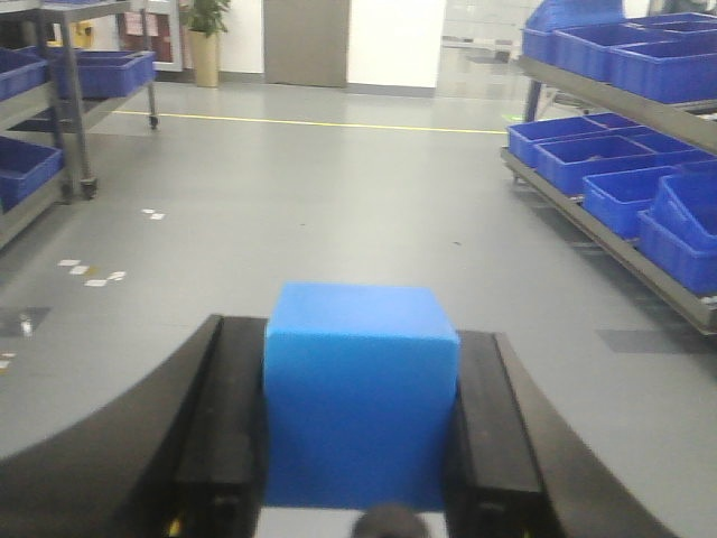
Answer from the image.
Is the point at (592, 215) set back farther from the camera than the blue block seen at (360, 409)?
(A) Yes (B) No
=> (A)
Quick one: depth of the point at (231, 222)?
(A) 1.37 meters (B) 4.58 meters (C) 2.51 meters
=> (C)
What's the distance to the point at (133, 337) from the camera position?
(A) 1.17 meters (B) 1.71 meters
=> (B)
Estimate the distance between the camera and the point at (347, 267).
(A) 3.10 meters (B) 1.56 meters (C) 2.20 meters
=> (C)
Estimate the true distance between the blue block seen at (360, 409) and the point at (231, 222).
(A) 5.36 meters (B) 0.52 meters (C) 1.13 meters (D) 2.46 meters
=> (D)
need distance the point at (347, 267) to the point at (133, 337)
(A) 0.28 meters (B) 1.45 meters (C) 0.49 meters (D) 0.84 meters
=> (D)
